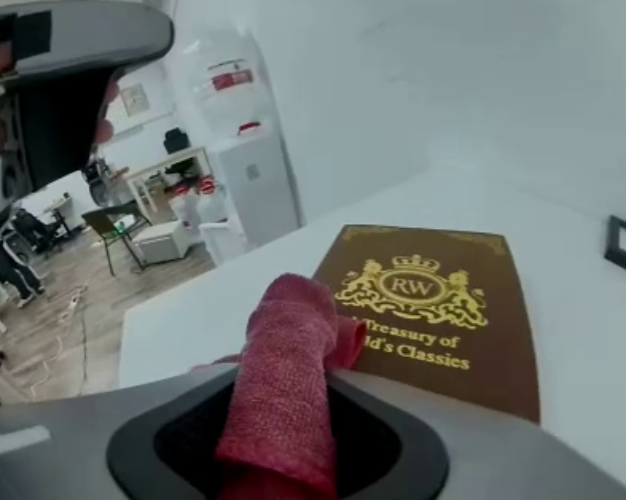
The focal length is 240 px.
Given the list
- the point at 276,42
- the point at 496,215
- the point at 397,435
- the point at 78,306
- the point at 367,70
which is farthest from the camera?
the point at 78,306

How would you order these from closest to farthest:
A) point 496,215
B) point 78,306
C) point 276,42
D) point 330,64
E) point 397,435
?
point 397,435
point 496,215
point 330,64
point 276,42
point 78,306

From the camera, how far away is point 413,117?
446 mm

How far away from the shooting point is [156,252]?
1.763 m

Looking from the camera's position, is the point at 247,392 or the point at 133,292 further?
the point at 133,292

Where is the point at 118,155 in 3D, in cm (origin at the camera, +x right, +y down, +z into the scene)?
(-351.3, -175.7, 336.7)

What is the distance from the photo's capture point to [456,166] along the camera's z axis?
1.386ft

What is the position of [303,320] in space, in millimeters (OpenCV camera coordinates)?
(-4, 29, 97)

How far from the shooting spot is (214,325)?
0.713ft

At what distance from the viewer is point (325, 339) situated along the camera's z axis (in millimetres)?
100

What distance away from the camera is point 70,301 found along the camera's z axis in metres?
1.541

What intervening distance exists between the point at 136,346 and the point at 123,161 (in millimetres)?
4937

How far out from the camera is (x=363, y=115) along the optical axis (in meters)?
0.552

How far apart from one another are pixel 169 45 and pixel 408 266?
0.676 ft

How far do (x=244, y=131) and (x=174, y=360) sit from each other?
0.945 metres

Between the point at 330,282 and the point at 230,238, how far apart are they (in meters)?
1.234

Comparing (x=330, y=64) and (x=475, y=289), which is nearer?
(x=475, y=289)

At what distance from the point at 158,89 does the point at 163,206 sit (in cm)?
233.2

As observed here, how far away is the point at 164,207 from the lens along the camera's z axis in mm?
3088

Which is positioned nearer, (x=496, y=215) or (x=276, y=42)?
(x=496, y=215)

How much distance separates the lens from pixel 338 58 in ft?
1.684

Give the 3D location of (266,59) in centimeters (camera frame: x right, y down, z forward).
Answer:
(-15.9, -73.1, 76.0)

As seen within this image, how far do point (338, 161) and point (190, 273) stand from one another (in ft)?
4.665
